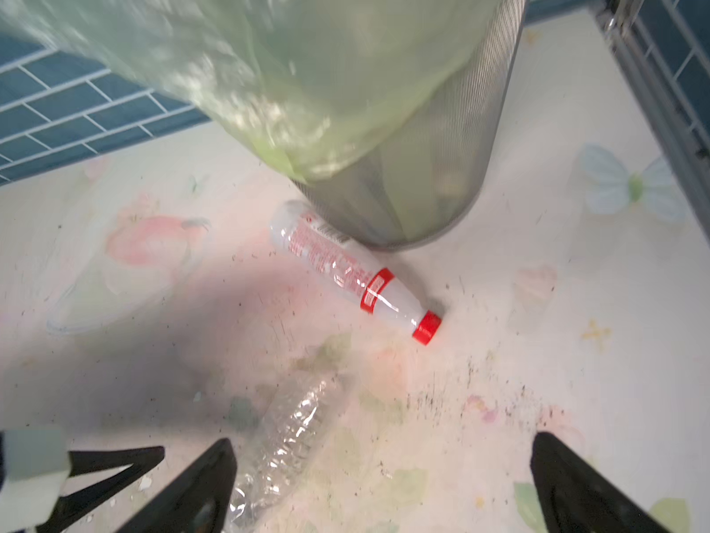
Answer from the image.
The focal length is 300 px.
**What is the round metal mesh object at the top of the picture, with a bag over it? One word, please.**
Bin

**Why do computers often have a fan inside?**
To keep their parts cool

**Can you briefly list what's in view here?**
Two plastic bottles, a lined mesh bin, gripper parts, blue tiles, a patterned surface

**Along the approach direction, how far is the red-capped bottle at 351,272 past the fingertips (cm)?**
20.4 centimetres

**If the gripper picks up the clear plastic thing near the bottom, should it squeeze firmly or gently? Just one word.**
Gently

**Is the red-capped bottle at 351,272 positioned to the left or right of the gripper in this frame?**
Left

